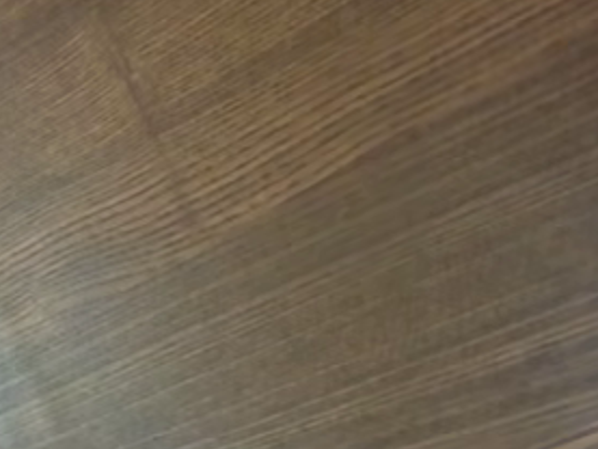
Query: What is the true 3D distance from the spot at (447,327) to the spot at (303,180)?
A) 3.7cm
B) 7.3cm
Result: B
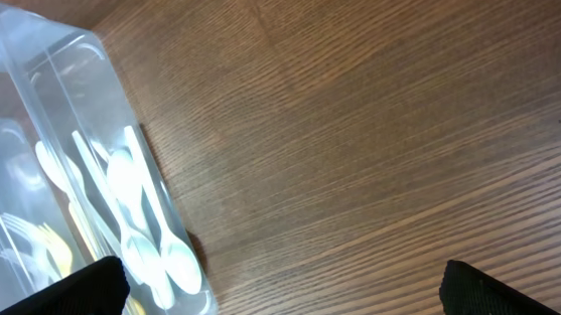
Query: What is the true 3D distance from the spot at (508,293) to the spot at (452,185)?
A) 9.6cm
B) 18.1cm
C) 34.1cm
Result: B
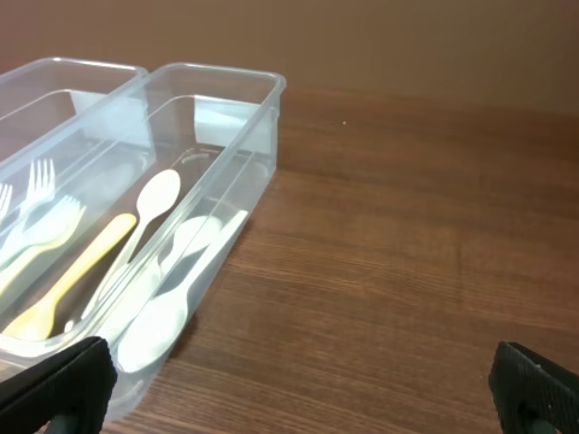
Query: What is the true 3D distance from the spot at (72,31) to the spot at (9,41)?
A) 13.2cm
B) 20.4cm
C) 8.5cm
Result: A
